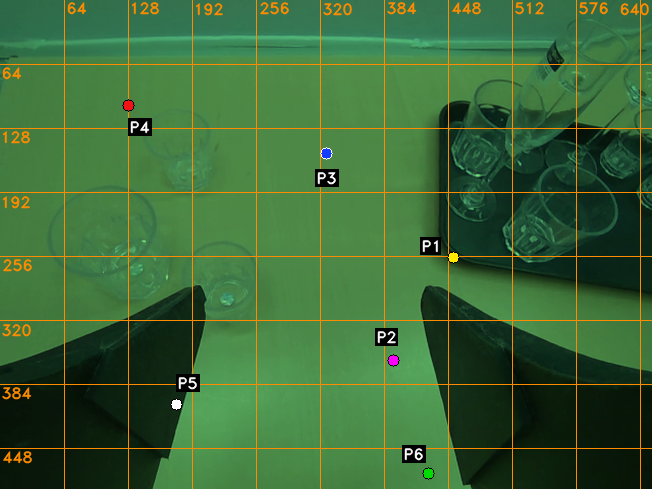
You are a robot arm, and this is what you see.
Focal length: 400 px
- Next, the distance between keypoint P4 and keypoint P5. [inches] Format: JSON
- {"result_in": 18.7}
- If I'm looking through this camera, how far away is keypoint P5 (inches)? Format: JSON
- {"result_in": 4.8}
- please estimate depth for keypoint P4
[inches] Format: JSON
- {"result_in": 19.3}
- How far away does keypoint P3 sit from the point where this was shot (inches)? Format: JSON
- {"result_in": 19.4}
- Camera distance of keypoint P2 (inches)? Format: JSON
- {"result_in": 15.5}
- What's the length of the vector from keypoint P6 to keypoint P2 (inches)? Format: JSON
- {"result_in": 4.0}
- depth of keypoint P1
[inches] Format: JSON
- {"result_in": 17.8}
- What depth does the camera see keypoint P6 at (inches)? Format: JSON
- {"result_in": 13.9}
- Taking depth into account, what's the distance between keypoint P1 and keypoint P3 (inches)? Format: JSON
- {"result_in": 7.8}
